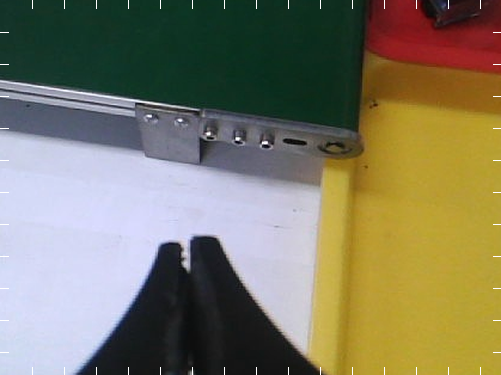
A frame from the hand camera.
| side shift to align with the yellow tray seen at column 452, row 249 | 14.1 centimetres right. |
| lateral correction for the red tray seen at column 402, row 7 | 13.7 centimetres right. |
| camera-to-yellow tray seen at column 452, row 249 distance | 32.2 centimetres. |
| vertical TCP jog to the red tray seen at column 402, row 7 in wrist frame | 0.8 centimetres up. |
